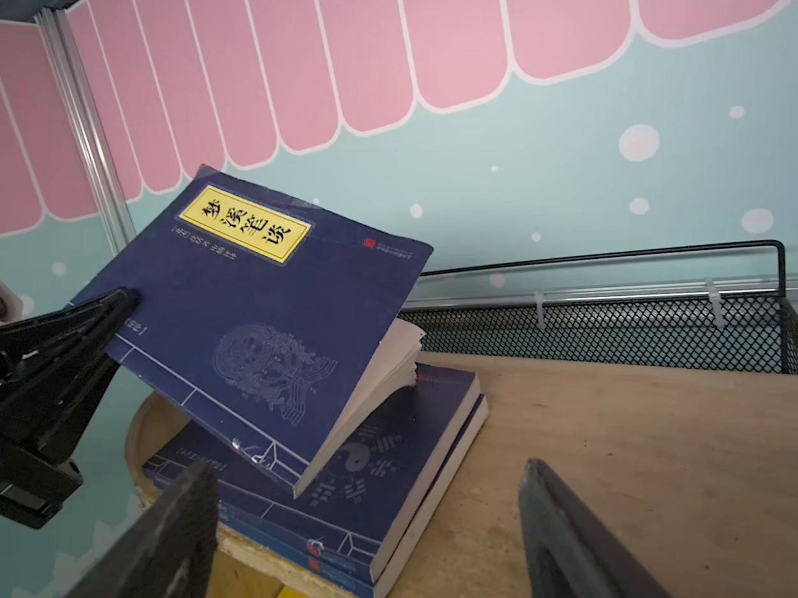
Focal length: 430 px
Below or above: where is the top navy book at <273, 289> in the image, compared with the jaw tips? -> above
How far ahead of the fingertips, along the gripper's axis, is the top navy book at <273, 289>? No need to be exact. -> about 6 inches
